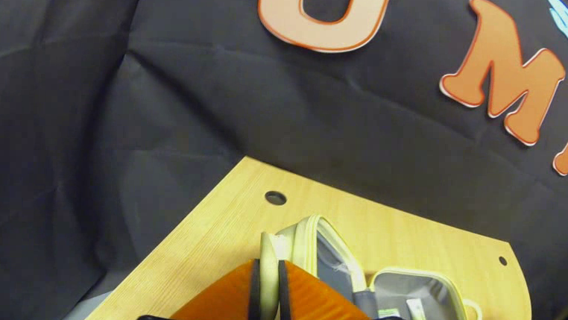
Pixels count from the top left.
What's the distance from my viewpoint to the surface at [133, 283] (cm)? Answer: The distance from the camera to the surface at [133, 283] is 28.2 centimeters.
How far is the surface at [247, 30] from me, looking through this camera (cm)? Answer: From the lens, the surface at [247, 30] is about 50.1 centimeters away.
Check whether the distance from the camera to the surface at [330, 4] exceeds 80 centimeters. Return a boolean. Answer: False
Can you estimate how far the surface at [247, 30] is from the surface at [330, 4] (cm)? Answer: From the surface at [330, 4] to the surface at [247, 30] it is 21.4 centimeters.
